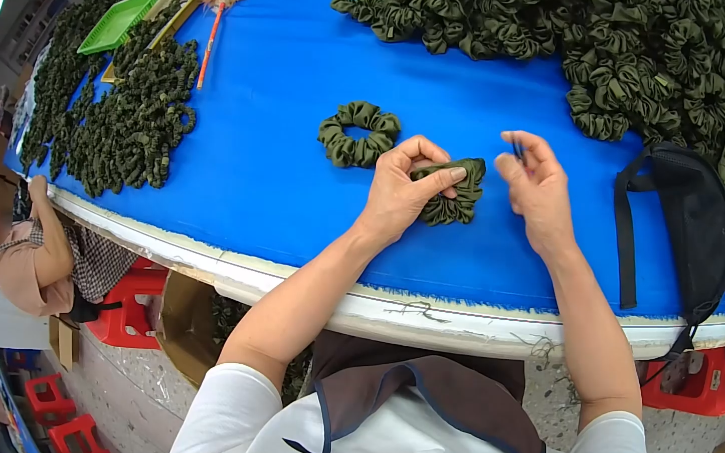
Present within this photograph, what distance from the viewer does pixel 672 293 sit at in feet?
0.86

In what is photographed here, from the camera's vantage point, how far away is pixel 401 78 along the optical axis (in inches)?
16.81

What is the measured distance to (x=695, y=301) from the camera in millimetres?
213

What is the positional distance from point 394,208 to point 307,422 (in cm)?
21.6

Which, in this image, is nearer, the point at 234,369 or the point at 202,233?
the point at 234,369

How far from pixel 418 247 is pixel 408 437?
0.21 meters

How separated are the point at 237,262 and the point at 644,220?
0.58 metres

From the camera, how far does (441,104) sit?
40.5 centimetres

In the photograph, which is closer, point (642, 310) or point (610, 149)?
point (642, 310)

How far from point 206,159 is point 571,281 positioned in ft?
1.84

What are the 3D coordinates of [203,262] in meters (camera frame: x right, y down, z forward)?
(-0.248, 0.057, 0.429)

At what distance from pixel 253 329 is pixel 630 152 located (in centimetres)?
57.0

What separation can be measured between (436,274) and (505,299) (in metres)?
0.09

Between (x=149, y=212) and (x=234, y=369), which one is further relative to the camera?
(x=149, y=212)

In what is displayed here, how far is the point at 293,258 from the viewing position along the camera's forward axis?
39.4 centimetres

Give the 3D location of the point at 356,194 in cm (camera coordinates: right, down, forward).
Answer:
(-0.8, -4.1, 39.6)

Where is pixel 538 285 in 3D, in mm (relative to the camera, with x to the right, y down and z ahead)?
(210, 74, 324)

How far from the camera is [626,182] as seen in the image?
0.29 m

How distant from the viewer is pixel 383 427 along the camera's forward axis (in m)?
0.23

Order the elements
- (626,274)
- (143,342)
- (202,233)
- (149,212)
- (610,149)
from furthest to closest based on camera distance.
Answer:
1. (143,342)
2. (149,212)
3. (202,233)
4. (610,149)
5. (626,274)

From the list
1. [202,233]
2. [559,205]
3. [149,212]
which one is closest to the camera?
[559,205]

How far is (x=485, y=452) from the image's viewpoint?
0.20 meters

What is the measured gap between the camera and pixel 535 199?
260 millimetres
